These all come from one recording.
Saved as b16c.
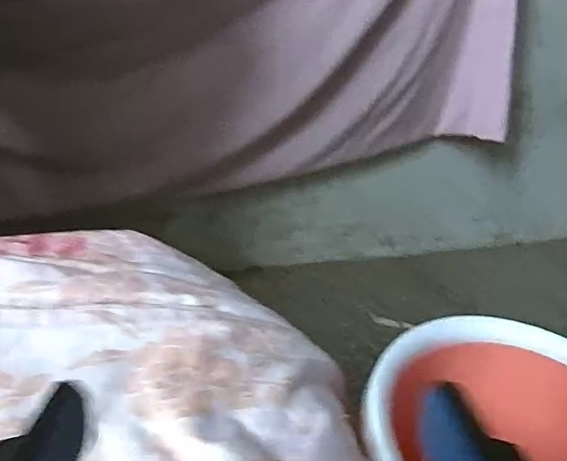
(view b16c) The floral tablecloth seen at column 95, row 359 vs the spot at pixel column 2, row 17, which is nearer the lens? the floral tablecloth seen at column 95, row 359
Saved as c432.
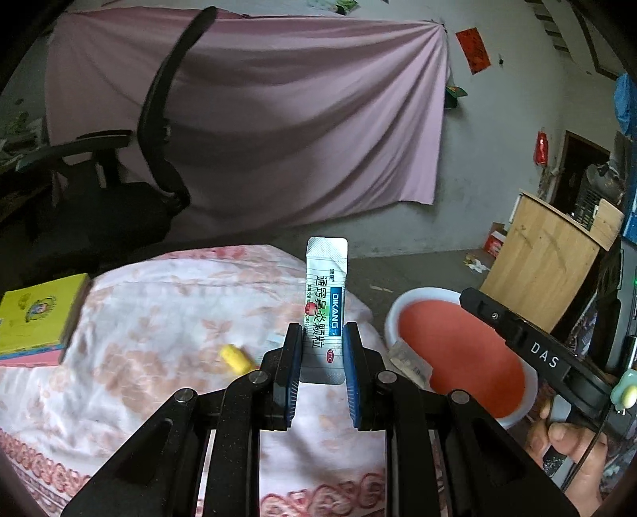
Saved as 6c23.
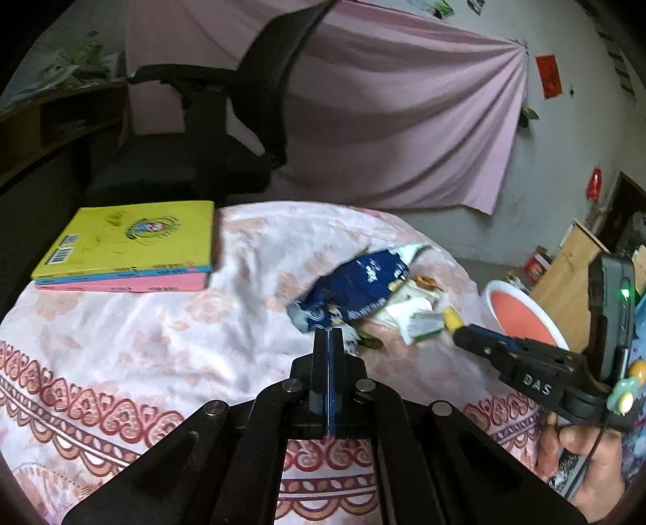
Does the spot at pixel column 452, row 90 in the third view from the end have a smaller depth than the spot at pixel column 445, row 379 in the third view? no
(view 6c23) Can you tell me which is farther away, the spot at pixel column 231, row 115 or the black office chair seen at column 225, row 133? the spot at pixel column 231, row 115
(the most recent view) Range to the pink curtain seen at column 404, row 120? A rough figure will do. approx. 0.9 m
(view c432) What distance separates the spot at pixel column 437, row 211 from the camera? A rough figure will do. approx. 1.5 m
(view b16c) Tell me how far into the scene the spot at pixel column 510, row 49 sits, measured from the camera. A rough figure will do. approx. 1.2 m
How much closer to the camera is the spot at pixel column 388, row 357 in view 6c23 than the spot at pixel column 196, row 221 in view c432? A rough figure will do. 0.7 m
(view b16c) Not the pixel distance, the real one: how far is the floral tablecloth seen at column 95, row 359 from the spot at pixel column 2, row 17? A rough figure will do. approx. 0.8 m
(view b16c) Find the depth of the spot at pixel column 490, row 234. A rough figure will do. approx. 1.7 m
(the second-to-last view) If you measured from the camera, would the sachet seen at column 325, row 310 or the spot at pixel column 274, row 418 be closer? the spot at pixel column 274, row 418
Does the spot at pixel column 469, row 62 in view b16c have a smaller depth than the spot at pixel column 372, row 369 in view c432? no
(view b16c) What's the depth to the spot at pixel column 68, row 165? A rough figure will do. approx. 1.0 m
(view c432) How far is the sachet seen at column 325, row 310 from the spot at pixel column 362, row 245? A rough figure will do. approx. 1.3 m
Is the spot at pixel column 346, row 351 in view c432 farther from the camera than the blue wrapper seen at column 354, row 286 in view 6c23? no
